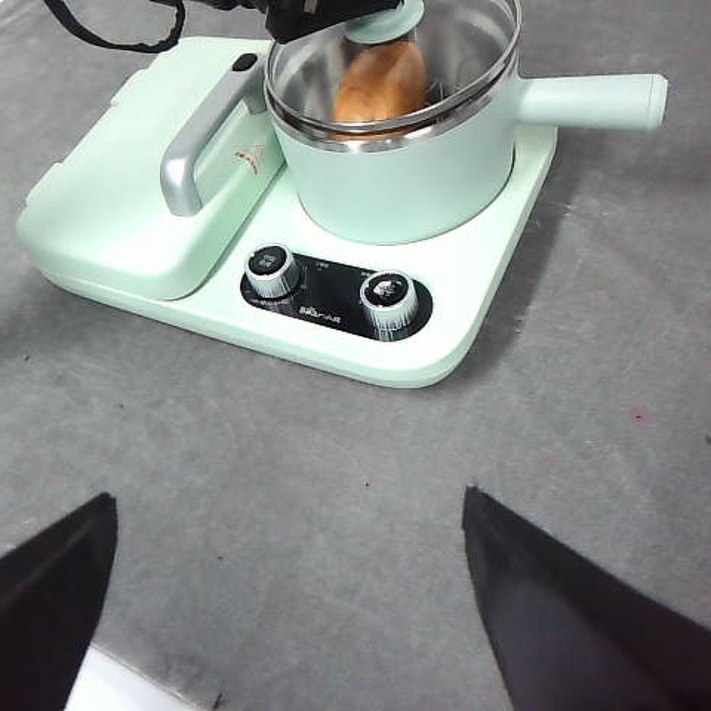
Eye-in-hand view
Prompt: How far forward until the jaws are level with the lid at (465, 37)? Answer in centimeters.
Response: 36.6 cm

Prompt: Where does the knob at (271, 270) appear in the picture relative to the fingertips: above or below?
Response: Above

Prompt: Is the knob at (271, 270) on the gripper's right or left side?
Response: Left

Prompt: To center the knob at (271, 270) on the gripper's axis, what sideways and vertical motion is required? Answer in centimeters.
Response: 1.1 cm to the left, 3.5 cm down

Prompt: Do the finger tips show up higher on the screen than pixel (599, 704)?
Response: Yes

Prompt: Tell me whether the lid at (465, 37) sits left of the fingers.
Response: No

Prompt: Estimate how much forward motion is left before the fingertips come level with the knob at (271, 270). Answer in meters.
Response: 0.321 m

